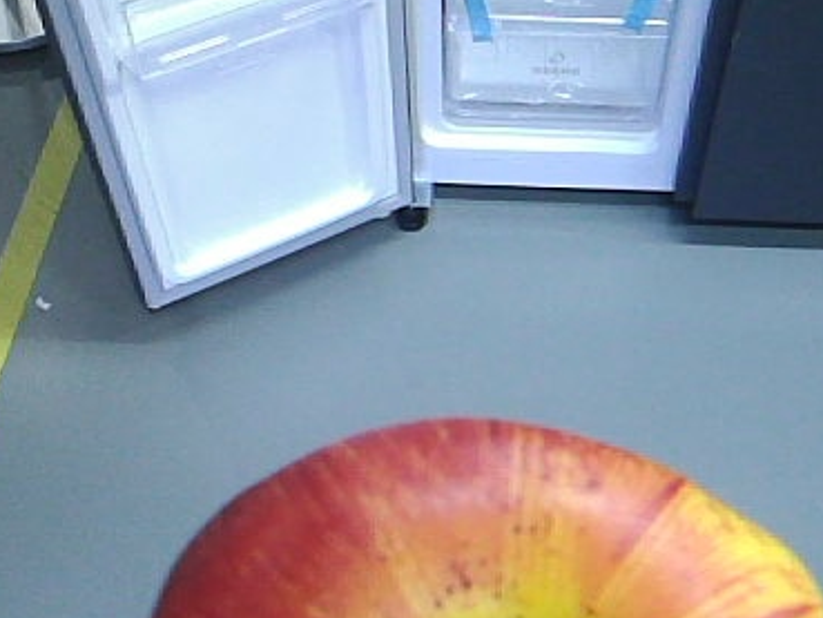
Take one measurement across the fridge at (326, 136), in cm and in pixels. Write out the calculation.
Physical size ≈ 75.7 cm
Edges: (85, 136), (681, 136)
Apparent size = 681 − 85 = 596 px
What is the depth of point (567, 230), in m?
1.534
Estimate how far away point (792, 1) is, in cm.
123.0
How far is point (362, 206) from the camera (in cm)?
143.8
